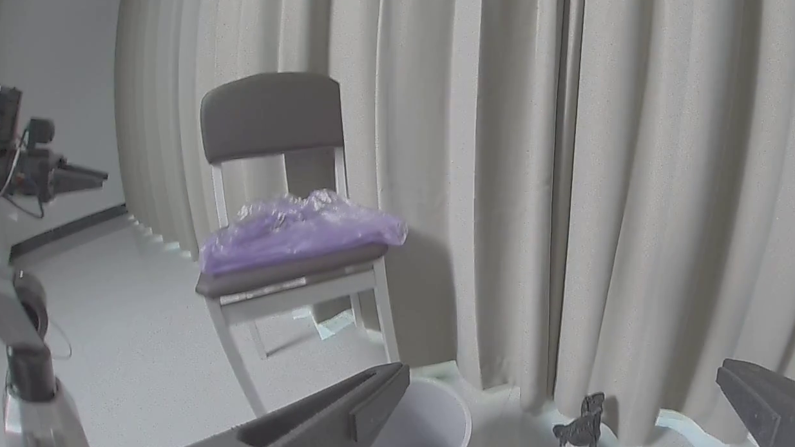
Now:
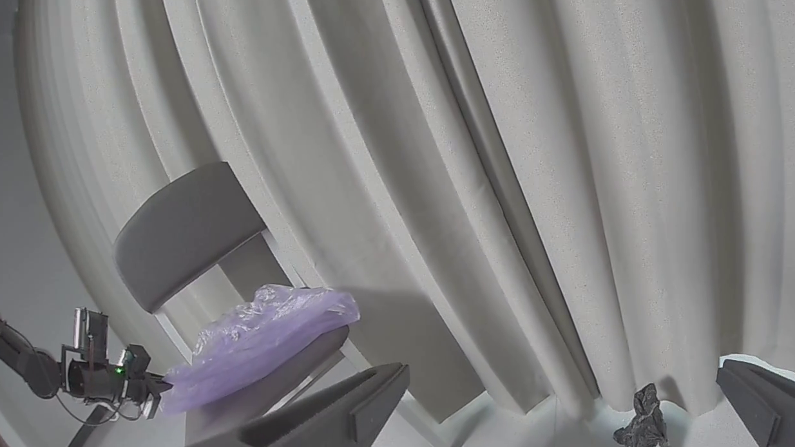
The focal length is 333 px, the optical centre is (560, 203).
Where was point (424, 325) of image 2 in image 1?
[436, 278]
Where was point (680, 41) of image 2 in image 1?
[718, 143]
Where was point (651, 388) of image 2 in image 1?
[600, 396]
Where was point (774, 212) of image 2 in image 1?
[745, 292]
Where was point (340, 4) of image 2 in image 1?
[501, 17]
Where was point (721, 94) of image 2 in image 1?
[735, 190]
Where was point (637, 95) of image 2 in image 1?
[677, 167]
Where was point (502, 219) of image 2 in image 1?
[550, 215]
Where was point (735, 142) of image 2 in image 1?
[733, 228]
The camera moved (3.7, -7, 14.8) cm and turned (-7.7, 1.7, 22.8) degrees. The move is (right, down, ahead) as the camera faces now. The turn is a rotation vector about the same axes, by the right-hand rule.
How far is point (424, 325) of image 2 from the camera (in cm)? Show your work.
In image 1: (436, 278)
Lens distortion: too large to triangulate
Depth ≈ 66.5 cm
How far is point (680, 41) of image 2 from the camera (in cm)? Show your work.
In image 1: (718, 143)
Lens distortion: too large to triangulate
Depth ≈ 32.4 cm
